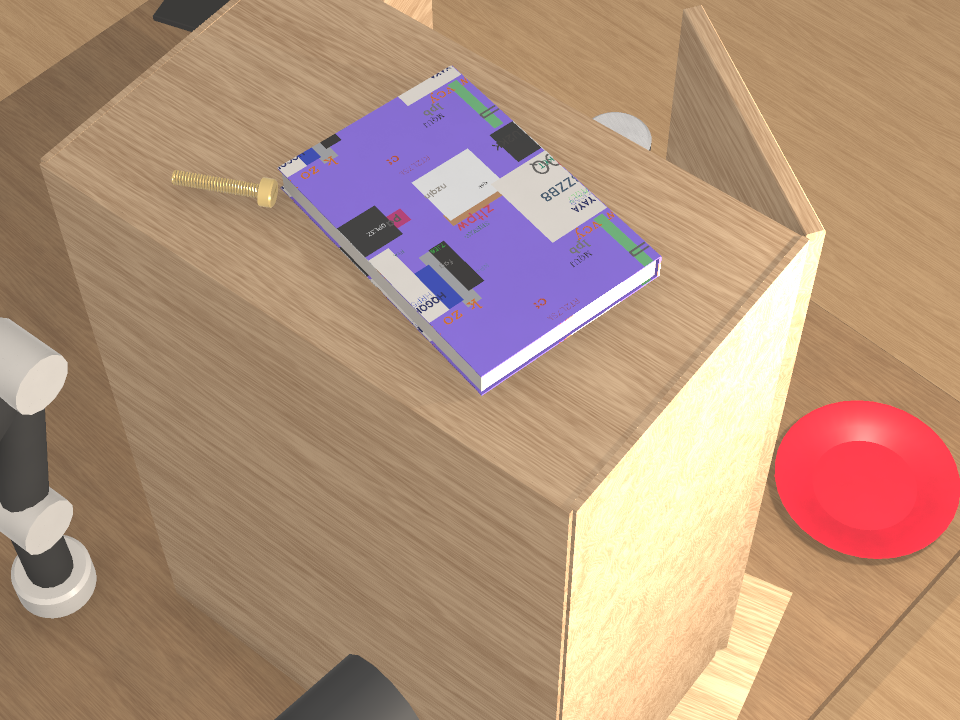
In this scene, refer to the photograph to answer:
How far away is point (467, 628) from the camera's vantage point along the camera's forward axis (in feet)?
4.171

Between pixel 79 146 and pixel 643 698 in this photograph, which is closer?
pixel 79 146

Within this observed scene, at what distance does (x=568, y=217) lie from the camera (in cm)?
113.7

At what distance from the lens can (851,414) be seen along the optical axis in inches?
70.56

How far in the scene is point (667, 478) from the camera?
117.2 centimetres

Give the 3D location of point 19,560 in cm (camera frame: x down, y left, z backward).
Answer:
(18.8, 43.1, -168.4)

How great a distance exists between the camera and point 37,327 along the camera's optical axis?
6.167 ft

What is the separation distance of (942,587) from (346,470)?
1395 millimetres

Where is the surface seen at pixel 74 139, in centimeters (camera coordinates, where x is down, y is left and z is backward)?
(-14.8, 27.2, -120.6)

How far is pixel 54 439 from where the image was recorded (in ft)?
5.908

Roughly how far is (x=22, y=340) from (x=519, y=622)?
50.4 centimetres

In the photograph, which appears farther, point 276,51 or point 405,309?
point 276,51

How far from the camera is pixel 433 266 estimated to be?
111.6 cm

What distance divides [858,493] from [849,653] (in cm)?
17.1

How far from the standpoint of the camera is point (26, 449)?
1506 mm

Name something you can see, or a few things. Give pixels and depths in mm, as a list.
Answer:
- bolt (230, 186): 1165 mm
- plate (867, 479): 1761 mm

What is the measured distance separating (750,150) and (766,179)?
28 millimetres

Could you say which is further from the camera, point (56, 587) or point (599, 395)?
point (56, 587)
